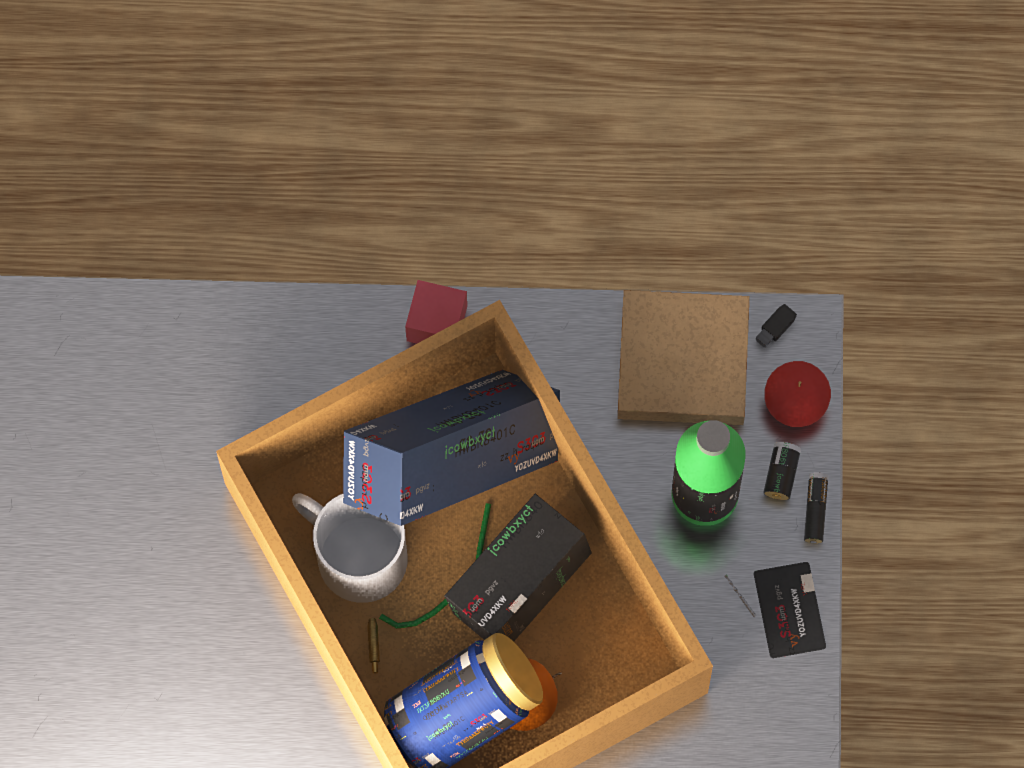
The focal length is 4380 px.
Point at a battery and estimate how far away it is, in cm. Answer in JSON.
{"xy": [816, 507], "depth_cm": 413.6}
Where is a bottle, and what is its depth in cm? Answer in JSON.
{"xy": [708, 472], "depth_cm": 399.7}
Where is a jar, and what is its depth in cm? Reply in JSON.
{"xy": [463, 703], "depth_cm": 396.5}
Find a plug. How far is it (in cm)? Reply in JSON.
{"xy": [373, 644], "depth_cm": 410.8}
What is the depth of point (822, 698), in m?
4.104
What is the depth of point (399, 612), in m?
4.126
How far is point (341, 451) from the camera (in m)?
4.170
